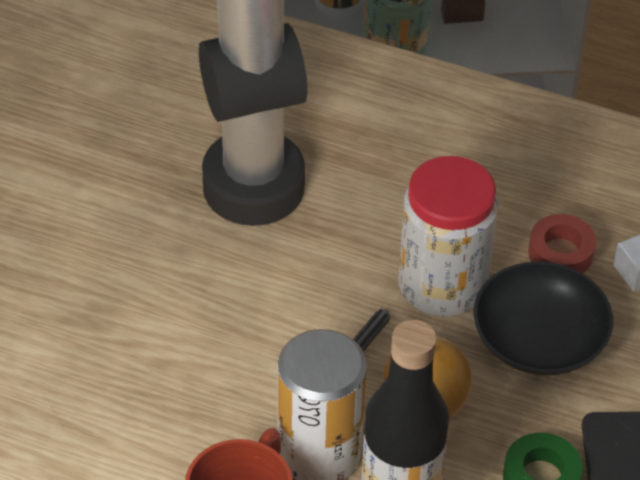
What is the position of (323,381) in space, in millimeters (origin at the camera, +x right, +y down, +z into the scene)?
(3, 104, 1537)

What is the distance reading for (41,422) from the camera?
1.66 metres

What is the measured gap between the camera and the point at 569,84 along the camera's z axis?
2.77m

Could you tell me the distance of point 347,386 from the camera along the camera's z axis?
1535mm

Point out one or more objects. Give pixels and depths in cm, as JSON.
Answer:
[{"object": "can", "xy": [321, 404], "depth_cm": 153.5}, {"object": "jar", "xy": [447, 235], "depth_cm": 164.8}]

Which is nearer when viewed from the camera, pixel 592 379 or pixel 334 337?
pixel 334 337

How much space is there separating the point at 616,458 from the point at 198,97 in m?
0.52

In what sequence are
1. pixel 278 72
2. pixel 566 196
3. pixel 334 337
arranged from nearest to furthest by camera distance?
1. pixel 334 337
2. pixel 278 72
3. pixel 566 196

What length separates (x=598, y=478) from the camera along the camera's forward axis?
1.62m

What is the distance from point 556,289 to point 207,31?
433 mm

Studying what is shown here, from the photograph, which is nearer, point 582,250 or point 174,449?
point 174,449

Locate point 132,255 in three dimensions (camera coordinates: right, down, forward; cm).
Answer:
(-15.9, 1.3, 176.8)

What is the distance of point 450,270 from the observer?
66.10 inches

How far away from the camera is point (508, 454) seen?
162.3cm

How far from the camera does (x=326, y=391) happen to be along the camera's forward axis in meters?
1.53

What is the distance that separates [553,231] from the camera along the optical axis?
1779 millimetres

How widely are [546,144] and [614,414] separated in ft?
0.98

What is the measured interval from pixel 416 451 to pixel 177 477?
23.2cm
